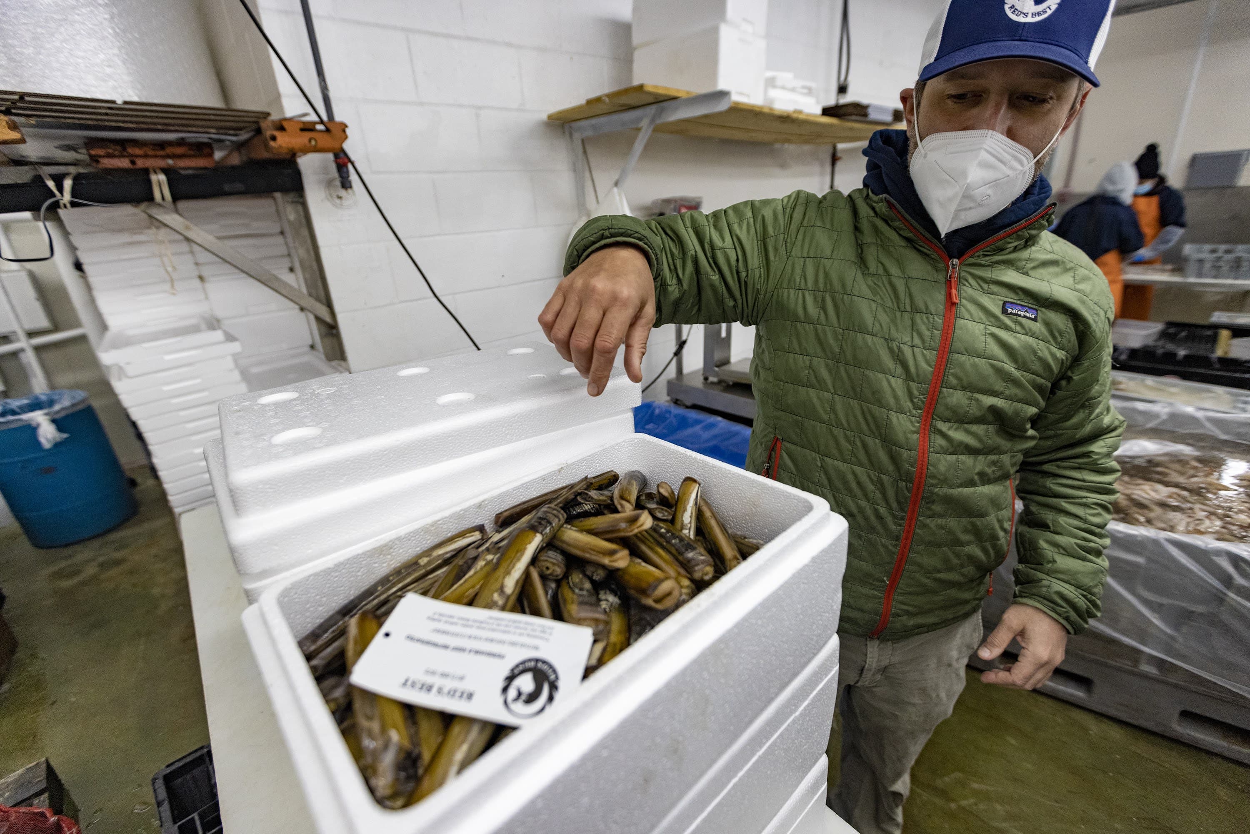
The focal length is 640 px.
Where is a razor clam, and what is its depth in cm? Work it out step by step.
Location: (389, 587)
Opposite edges: (300, 647), (481, 525)
Size in pixels = sqrt((481 - 300)^2 + (647 - 525)^2) = 218 px
Actual size: about 16.5 cm
Depth = focal length * actual size / size in pixels = 640 * 16.5 / 218 = 48.4 cm
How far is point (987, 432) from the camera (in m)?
0.737
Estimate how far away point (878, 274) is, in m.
0.748
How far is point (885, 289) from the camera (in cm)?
74.3
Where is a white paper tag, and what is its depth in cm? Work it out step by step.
Location: (474, 659)
Opposite edges: (364, 654), (584, 667)
Size in pixels = sqrt((584 - 364)^2 + (667 - 654)^2) = 220 px
Actual size: about 13.9 cm
Depth = focal length * actual size / size in pixels = 640 * 13.9 / 220 = 40.4 cm
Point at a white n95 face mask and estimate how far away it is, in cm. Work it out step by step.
Location: (970, 175)
Opposite edges: (916, 189), (1058, 138)
Size in pixels = sqrt((1058 - 916)^2 + (189 - 138)^2) = 151 px
Actual size: about 16.5 cm
Depth = focal length * actual size / size in pixels = 640 * 16.5 / 151 = 69.9 cm
